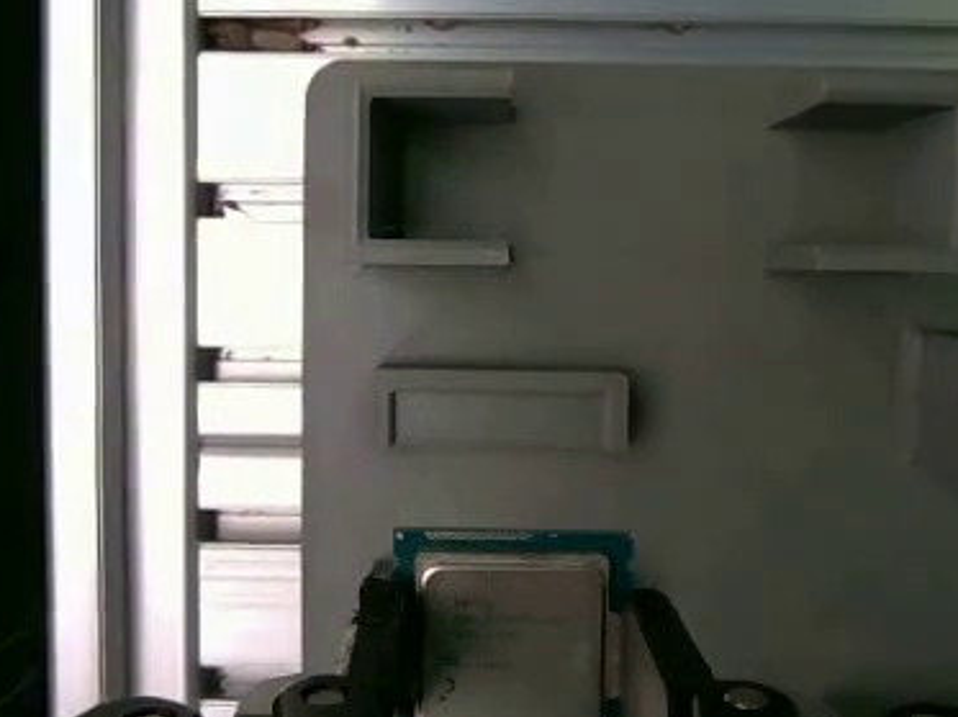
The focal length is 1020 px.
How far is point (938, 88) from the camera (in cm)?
19.8
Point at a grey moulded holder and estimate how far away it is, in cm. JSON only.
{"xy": [882, 152], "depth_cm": 23.5}
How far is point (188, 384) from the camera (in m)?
0.25
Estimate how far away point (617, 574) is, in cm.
16.0
